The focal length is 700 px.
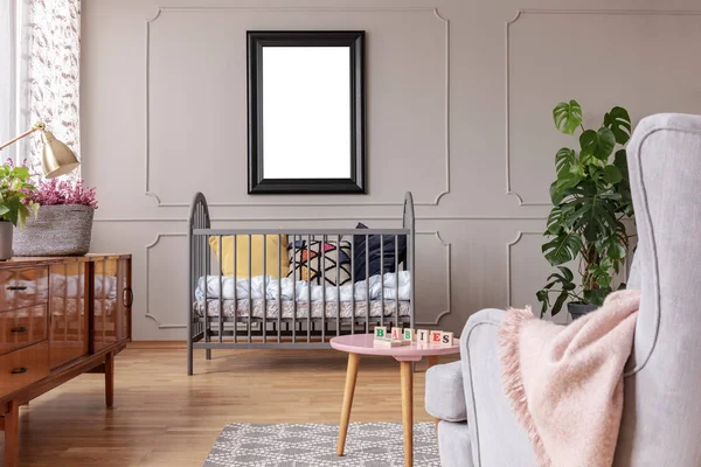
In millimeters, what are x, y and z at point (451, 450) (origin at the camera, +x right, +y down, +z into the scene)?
(180, 386, 1255)

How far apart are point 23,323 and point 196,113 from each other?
253 centimetres

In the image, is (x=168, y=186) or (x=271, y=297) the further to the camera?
(x=168, y=186)

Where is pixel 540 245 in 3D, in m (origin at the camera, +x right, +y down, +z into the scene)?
(1.14, 0.07, 4.23)

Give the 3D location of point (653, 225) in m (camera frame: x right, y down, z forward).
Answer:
(0.36, -0.01, 0.85)

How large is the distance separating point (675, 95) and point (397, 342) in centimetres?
311

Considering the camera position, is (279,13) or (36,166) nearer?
(36,166)

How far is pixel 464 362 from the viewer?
1.19 meters

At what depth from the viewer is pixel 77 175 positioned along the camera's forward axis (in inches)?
159

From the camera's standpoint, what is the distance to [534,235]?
4.23 meters

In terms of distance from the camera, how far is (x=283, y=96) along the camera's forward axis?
422cm

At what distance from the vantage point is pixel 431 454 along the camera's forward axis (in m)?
2.01

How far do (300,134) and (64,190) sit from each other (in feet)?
6.18

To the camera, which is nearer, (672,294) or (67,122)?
(672,294)

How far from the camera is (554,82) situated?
13.9 ft

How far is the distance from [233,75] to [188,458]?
2764mm

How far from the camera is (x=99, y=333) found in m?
2.51

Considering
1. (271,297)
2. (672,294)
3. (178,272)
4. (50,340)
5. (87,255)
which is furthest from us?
(178,272)

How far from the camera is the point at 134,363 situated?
3643 mm

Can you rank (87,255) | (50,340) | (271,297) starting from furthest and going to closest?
1. (271,297)
2. (87,255)
3. (50,340)

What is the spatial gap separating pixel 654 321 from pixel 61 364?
6.10ft

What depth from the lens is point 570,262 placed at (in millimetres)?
4203

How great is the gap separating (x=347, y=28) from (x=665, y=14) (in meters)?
1.93
